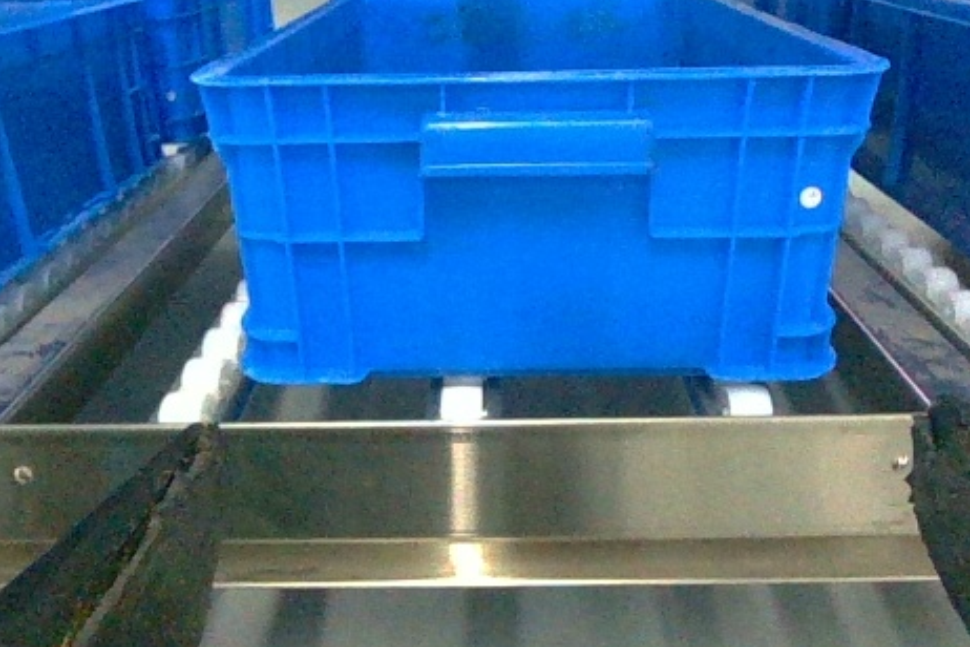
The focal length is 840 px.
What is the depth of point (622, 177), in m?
0.387
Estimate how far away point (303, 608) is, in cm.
71.9
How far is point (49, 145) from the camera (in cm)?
62.6
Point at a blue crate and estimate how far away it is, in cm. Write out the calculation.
Location: (528, 181)
Edges: (228, 170), (849, 167)
Span in the image = sqrt((849 - 228)^2 + (170 - 167)^2) = 621 px
Physical span ≈ 28.9 cm
Depth = focal length * physical span / span in the image = 840 * 28.9 / 621 = 39.1 cm
